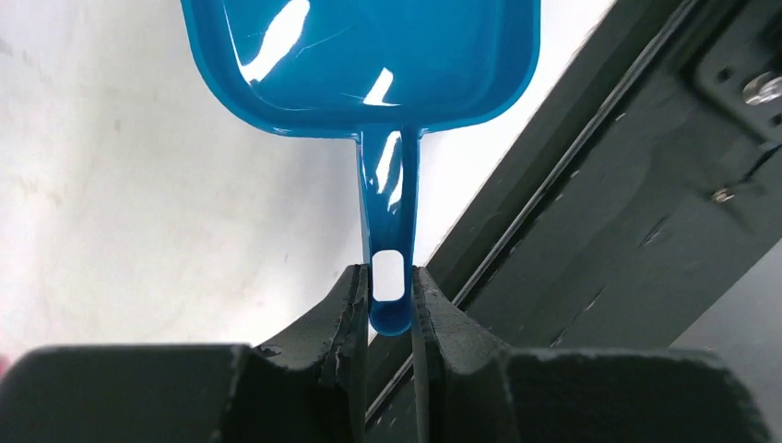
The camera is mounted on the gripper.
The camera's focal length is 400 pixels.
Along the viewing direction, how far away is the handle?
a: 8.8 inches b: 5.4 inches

b

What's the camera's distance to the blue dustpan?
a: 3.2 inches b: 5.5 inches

b

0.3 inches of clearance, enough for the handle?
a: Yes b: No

b

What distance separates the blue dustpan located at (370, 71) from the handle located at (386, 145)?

1.1 inches.

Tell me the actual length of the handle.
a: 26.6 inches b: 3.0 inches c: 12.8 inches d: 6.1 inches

b

